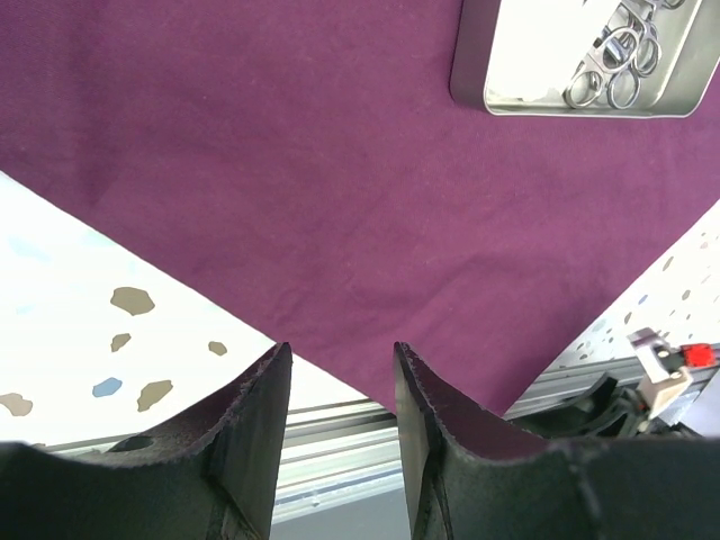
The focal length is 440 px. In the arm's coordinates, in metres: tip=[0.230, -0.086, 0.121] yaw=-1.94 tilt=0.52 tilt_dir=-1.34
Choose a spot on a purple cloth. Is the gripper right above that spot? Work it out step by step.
Purple cloth: at (278, 151)
Where the gripper would land: (261, 221)
Error right in the image ≈ 0.013 m
Error up in the image ≈ 0.036 m
Image right, in the arm's axes = (cos(yaw), sin(yaw)) = (cos(-1.94), sin(-1.94)) = (-0.361, -0.933)
Image up, in the arm's axes = (-sin(yaw), cos(yaw)) = (0.933, -0.361)
Move = error right × image right + error up × image up = 0.013 × (-0.361, -0.933) + 0.036 × (0.933, -0.361) = (0.029, -0.025) m
Goal = tip + move = (0.230, -0.086) + (0.029, -0.025) = (0.259, -0.111) m
Distance to move = √(0.029² + (-0.025)²) = 0.038 m
Lined up (within 0.02 m)? 0.038 ≥ 0.02, so no
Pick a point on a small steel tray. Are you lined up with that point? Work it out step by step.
Small steel tray: at (671, 95)
Where the gripper would land: (261, 221)
Error right in the image ≈ 0.313 m
Error up in the image ≈ 0.043 m
Image right, in the arm's axes = (cos(yaw), sin(yaw)) = (cos(-1.94), sin(-1.94)) = (-0.361, -0.933)
Image up, in the arm's axes = (-sin(yaw), cos(yaw)) = (0.933, -0.361)
Move = error right × image right + error up × image up = 0.313 × (-0.361, -0.933) + 0.043 × (0.933, -0.361) = (-0.073, -0.308) m
Goal = tip + move = (0.230, -0.086) + (-0.073, -0.308) = (0.157, -0.394) m
Distance to move = √((-0.073)² + (-0.308)²) = 0.317 m
Lined up (within 0.02 m)? 0.317 ≥ 0.02, so no
